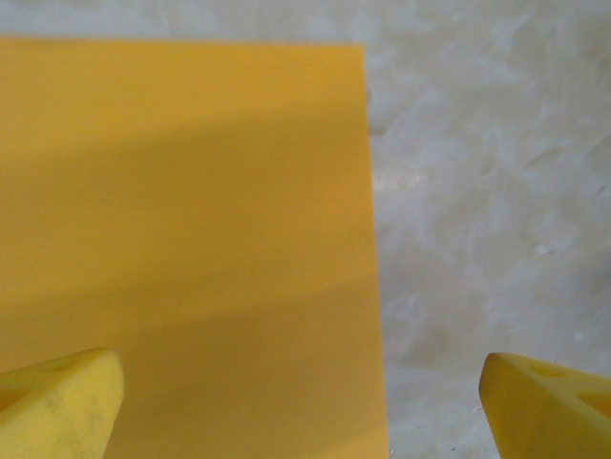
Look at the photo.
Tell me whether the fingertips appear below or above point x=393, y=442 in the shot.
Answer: above
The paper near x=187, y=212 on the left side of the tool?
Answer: yes
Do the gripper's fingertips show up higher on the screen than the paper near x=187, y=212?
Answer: no
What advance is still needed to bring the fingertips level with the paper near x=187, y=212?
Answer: approx. 6.2cm
